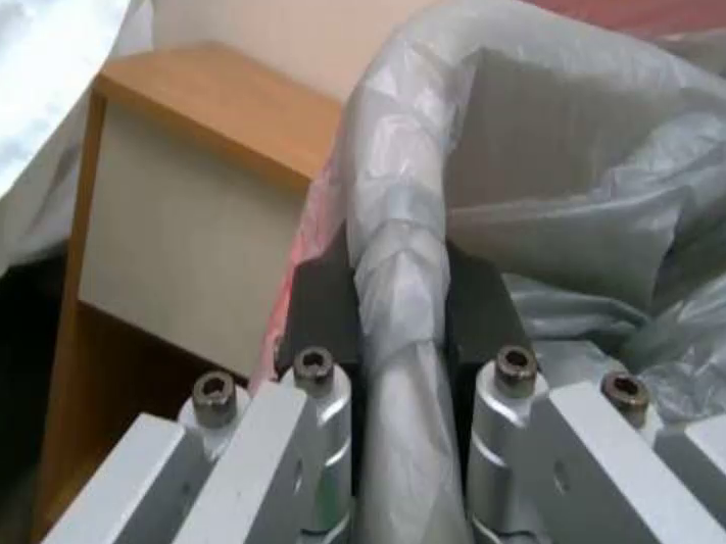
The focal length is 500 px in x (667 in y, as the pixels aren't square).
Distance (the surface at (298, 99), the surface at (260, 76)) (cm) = 6.0
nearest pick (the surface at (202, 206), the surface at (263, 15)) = surface at (202, 206)
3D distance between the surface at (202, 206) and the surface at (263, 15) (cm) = 34.9
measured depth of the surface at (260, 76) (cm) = 60.8
